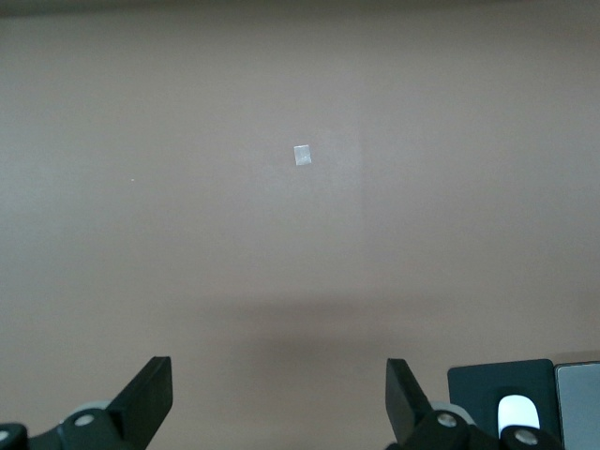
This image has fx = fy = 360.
[request] Give me the depth of point (570, 67). Tell me briefly.
[reply] The photo places point (570, 67) at a depth of 21.4 inches.
[request] Give me the depth of point (73, 286). Tell me briefly.
[reply] The photo places point (73, 286) at a depth of 23.7 inches.
[request] Give me the depth of point (157, 224). Tell me briefly.
[reply] The photo places point (157, 224) at a depth of 23.2 inches.
[request] Give me the depth of point (562, 201). Tell me briefly.
[reply] The photo places point (562, 201) at a depth of 21.7 inches.
[request] Give me the depth of point (522, 262). Tell me briefly.
[reply] The photo places point (522, 262) at a depth of 22.0 inches.
